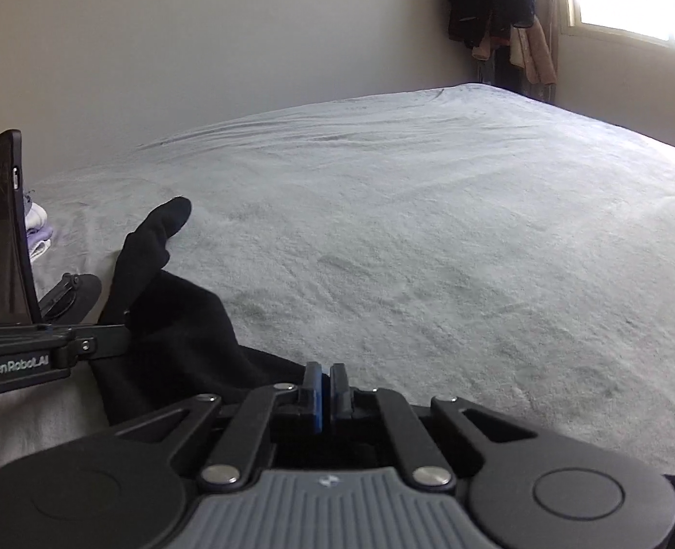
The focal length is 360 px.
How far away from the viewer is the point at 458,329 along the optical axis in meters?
0.189

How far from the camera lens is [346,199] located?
13.67 inches

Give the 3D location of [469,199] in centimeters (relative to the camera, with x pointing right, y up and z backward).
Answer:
(13.0, 7.5, -33.6)

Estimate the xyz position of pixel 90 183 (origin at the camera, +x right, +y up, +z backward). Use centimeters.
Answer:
(-47.6, 18.1, -56.5)

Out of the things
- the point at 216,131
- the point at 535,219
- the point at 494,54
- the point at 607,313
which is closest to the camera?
the point at 607,313

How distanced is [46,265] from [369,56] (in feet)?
6.015

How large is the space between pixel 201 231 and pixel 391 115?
619mm

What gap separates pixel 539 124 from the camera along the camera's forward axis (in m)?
0.705

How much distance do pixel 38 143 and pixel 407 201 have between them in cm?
151.6

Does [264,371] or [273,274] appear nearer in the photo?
[264,371]

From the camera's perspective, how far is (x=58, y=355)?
0.120 metres

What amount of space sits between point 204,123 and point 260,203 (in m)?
1.283

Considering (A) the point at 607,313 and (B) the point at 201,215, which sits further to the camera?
(B) the point at 201,215

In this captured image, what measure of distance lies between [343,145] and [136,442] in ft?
1.788

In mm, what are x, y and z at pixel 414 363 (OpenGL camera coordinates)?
(38, -44, -173)

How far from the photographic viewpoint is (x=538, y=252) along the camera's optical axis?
0.248 metres

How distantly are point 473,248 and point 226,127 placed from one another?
70.5cm

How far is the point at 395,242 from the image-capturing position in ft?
0.893

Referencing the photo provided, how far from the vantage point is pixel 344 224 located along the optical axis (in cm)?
30.1

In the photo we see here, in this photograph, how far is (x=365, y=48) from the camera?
1619 mm

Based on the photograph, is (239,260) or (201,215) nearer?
(239,260)

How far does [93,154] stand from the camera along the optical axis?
3.878 ft

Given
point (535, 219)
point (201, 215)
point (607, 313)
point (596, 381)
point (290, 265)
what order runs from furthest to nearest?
point (201, 215) > point (535, 219) > point (290, 265) > point (607, 313) > point (596, 381)
